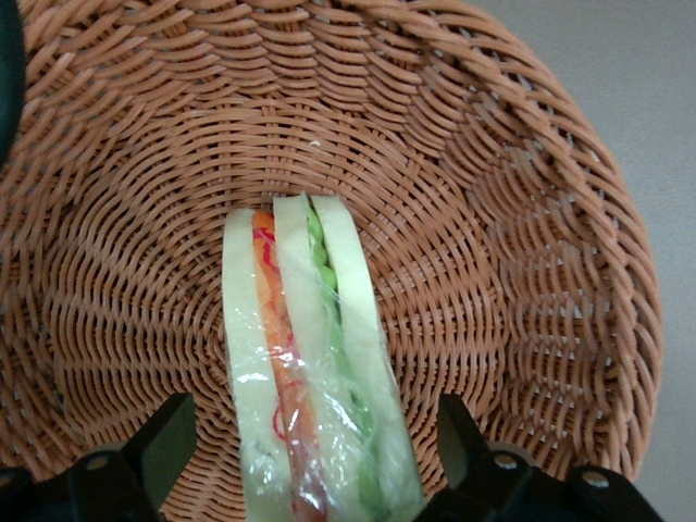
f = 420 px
The camera is separated from the sandwich seen at column 315, row 370 by 13 cm.
The camera is separated from the spot at pixel column 469, row 151 by 16 cm.
The camera is separated from the spot at pixel column 307, row 143 by 18 cm.
The camera is separated from the spot at pixel column 81, row 72 by 15 cm.
The camera is separated from the spot at pixel column 139, row 450 by 11 cm.
The camera is separated from the spot at pixel column 158, row 274 by 19 cm.
As the crow flies, the spot at pixel column 158, row 274 to the sandwich seen at column 315, row 370 is 10 cm.
The camera is separated from the spot at pixel column 36, row 133 by 16 cm.
